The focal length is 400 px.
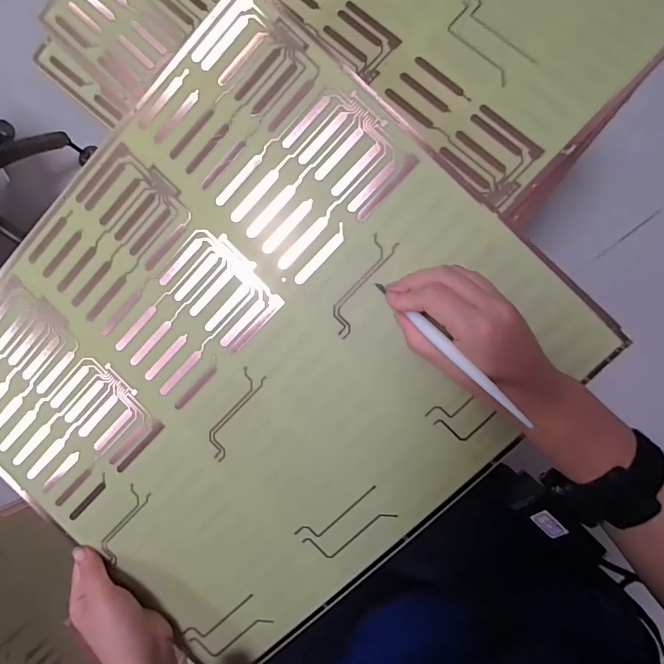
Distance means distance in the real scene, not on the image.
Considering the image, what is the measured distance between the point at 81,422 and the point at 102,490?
7.2 centimetres

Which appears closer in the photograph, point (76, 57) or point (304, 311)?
point (304, 311)

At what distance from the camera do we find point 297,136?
0.330 metres

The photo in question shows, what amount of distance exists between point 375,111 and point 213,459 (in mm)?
330

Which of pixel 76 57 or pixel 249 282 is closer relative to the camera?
pixel 249 282

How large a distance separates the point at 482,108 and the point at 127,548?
51.8 cm

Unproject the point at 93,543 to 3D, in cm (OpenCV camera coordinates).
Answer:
(-23.3, 20.5, 38.1)

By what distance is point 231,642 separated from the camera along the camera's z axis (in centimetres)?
38.7

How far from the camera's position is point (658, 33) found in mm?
326

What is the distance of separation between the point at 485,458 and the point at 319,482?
14.3 cm

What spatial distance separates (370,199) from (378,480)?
239 millimetres

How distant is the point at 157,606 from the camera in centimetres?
38.6

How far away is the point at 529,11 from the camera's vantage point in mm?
347

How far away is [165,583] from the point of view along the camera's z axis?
0.383 meters

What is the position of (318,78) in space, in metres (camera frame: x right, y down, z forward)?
(-0.013, -0.207, 0.325)

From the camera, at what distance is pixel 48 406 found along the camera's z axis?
1.205ft

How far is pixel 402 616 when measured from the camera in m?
0.395

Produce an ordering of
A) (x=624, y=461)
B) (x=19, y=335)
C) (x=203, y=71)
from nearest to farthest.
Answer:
(x=624, y=461), (x=203, y=71), (x=19, y=335)

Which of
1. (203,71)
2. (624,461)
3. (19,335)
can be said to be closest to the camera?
(624,461)

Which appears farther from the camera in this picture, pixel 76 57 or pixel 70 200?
pixel 76 57

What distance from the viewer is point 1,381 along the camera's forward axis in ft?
1.213

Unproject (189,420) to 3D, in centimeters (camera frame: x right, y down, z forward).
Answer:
(-13.2, 8.1, 36.3)

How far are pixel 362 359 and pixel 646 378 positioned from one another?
498mm
